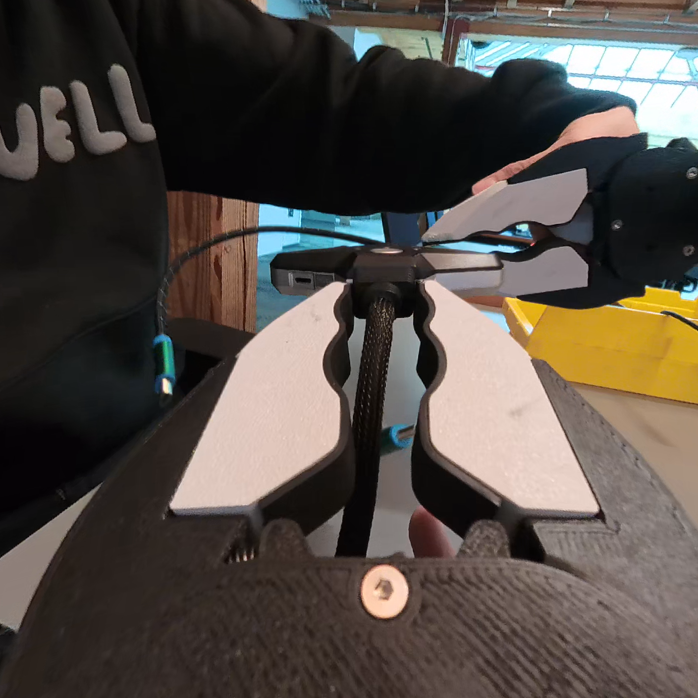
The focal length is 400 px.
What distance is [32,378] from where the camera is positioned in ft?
0.91

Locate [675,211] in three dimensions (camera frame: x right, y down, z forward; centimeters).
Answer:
(17.2, -7.3, 18.8)

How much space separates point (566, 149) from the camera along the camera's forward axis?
0.19m

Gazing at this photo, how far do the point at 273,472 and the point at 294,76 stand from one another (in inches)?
14.03

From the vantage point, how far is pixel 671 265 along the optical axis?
0.653 feet

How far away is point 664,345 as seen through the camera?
41.6 centimetres

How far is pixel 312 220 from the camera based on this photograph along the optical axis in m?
4.03

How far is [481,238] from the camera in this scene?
1.437 feet

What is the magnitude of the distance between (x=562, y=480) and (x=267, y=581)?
0.05 m

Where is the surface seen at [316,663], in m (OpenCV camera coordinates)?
(-0.003, 0.034, 0.048)

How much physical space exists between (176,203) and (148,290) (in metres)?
0.59

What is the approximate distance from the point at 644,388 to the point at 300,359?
50.6 cm

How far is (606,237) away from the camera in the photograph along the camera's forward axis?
0.662 feet

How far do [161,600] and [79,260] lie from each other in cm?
31.8

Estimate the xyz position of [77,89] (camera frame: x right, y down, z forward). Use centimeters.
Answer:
(-19.0, -18.6, 28.5)

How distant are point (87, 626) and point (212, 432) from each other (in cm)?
3.1

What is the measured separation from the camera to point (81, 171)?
29.9 centimetres

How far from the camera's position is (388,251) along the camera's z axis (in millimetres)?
160
